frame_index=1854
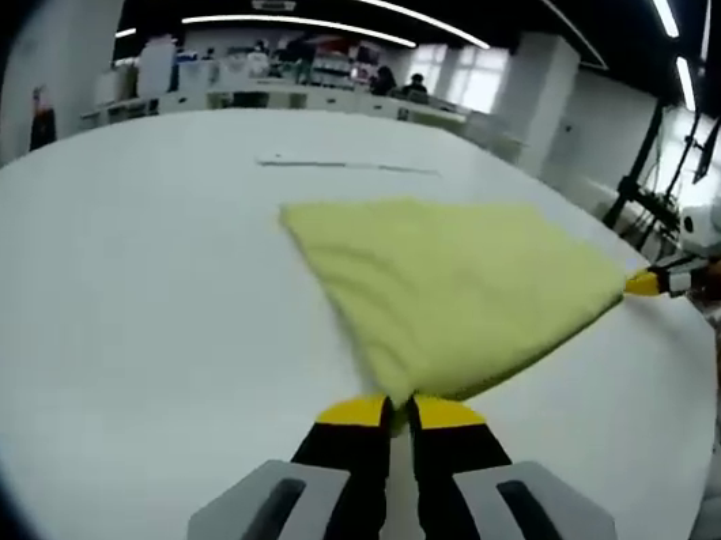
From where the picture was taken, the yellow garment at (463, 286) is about 20 centimeters away.
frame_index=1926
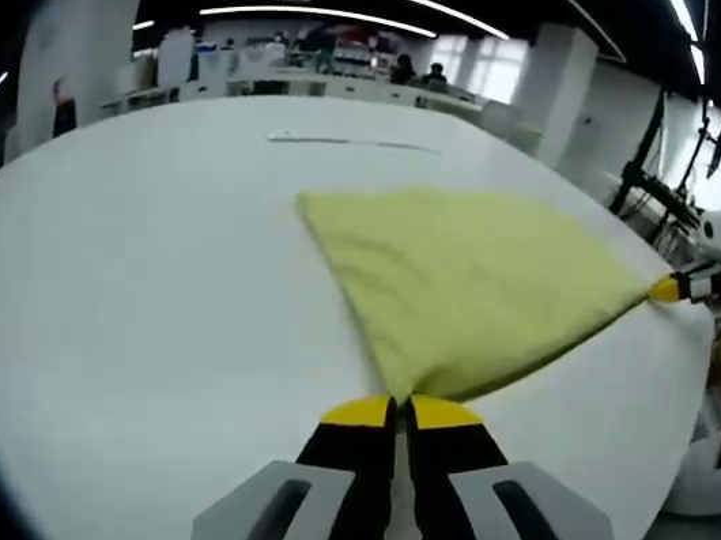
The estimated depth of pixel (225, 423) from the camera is 10 centimeters.
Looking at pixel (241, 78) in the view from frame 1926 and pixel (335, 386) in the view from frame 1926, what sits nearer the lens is pixel (335, 386) in the view from frame 1926.
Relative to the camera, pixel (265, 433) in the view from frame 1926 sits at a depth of 11 centimeters.
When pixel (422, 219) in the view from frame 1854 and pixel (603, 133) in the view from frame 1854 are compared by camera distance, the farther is pixel (603, 133) in the view from frame 1854.
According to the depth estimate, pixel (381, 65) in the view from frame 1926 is 414 centimeters from the camera.
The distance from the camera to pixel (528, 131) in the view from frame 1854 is 320 centimeters.
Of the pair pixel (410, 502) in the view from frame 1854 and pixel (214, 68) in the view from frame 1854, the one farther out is pixel (214, 68) in the view from frame 1854.
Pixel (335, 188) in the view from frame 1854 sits 32 centimeters from the camera.
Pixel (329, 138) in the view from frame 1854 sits 53 centimeters from the camera.
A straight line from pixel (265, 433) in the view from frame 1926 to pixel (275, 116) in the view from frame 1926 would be 62 centimeters long.
